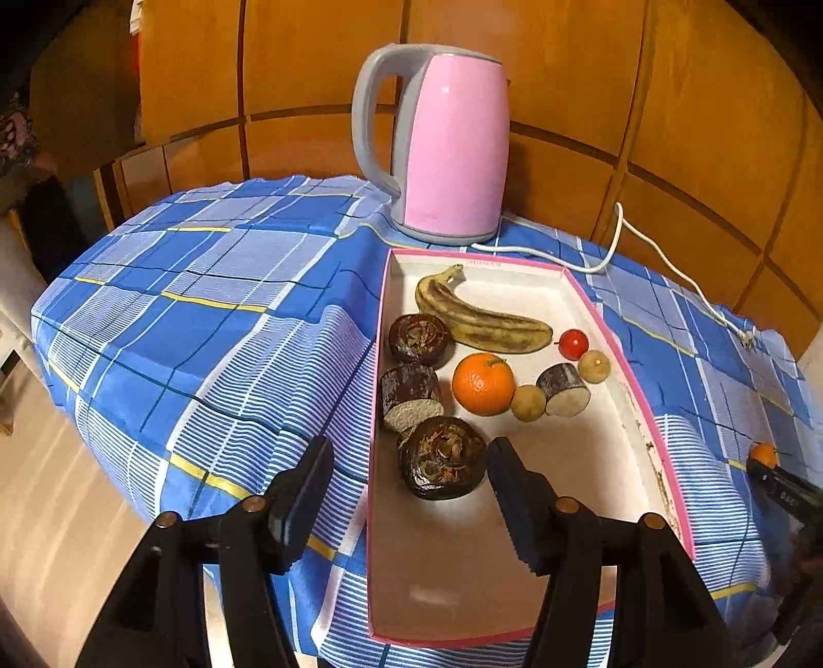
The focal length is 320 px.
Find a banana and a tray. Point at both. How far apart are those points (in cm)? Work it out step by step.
Banana: pixel (478, 328), depth ≈ 22.4 cm
Tray: pixel (447, 576), depth ≈ 13.0 cm
Gap across the image ≈ 13.4 cm
Depth gap = 22.4 − 13.0 = 9.4 cm
Straight-line distance = √(gap across the image² + depth gap²) = √(13.4² + 9.4²) = 16.4 cm
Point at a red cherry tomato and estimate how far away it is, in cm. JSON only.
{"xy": [572, 344], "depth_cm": 22.8}
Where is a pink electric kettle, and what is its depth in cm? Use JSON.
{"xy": [444, 184], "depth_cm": 30.6}
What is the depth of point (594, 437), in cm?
19.0
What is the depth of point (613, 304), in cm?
31.3
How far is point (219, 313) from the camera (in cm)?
25.9
